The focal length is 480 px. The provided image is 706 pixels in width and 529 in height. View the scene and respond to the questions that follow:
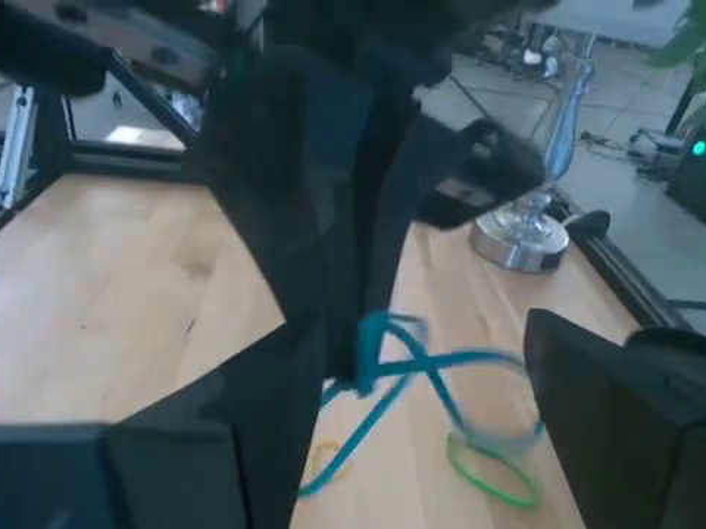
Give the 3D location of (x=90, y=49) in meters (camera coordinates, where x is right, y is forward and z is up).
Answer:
(-0.073, 0.136, 0.060)

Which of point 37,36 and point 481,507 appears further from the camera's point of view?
point 481,507

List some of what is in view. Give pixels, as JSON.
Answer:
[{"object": "teal band", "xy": [405, 360]}]

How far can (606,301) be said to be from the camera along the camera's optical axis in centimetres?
56.0

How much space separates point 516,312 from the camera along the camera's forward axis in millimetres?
523

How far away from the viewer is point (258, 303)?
0.485 meters

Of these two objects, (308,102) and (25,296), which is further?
(25,296)

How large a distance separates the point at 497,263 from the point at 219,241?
1.120 feet

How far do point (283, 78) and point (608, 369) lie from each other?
0.097 meters

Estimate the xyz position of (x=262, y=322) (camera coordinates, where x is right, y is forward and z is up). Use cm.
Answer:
(-8.5, 46.2, -5.5)

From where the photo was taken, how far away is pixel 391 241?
0.137 meters

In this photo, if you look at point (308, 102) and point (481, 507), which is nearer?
point (308, 102)

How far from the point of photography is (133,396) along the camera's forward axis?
37.6 centimetres

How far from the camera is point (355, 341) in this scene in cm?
12.2

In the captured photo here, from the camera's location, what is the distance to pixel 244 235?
0.465ft

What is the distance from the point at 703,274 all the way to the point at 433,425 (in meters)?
2.769

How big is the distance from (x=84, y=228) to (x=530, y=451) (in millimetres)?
517

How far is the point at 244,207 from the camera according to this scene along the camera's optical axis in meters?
0.141
